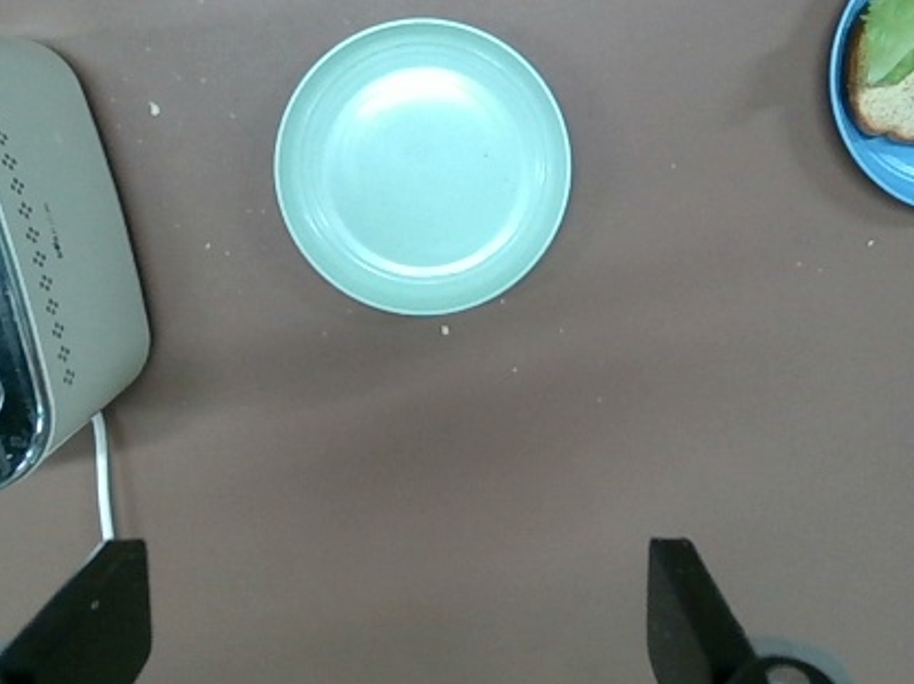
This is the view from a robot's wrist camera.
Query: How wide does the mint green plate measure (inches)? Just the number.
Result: 7.8
